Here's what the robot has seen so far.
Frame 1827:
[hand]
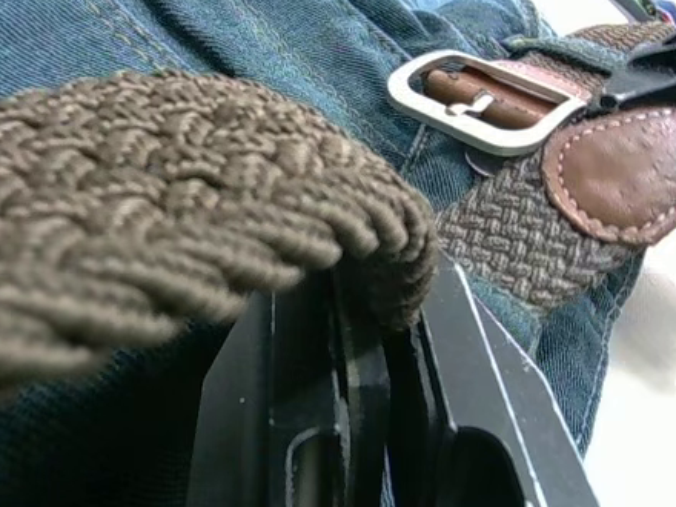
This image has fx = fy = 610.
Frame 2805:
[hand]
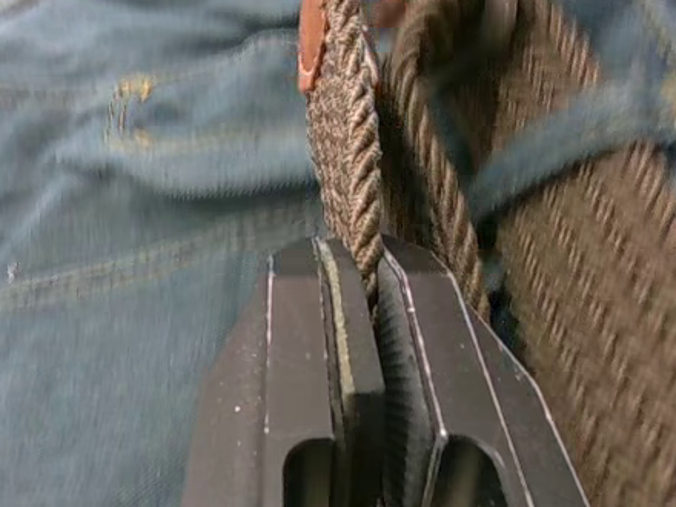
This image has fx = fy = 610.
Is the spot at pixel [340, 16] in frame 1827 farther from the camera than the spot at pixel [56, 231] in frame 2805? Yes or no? no
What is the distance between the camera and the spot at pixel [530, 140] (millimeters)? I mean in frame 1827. 136
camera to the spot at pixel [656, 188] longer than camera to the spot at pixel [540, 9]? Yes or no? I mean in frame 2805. no
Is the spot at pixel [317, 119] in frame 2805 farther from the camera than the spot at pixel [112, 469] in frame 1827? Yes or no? yes
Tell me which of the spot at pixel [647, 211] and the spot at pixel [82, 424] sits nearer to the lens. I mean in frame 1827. spot at pixel [82, 424]
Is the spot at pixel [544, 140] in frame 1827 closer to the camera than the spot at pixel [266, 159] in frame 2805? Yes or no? yes
